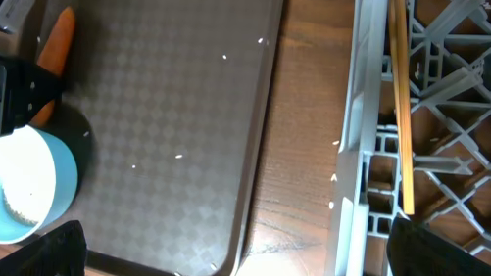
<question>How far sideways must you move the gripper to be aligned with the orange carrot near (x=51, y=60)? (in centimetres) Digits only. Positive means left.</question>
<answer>21.0</answer>
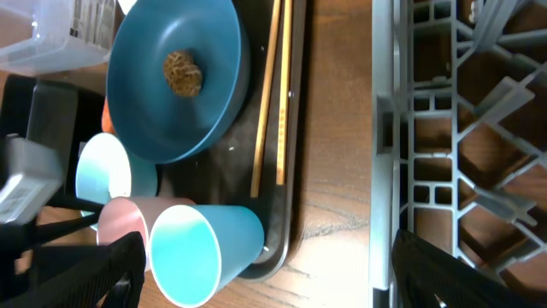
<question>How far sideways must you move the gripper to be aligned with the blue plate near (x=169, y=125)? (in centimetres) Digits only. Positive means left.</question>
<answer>12.8</answer>
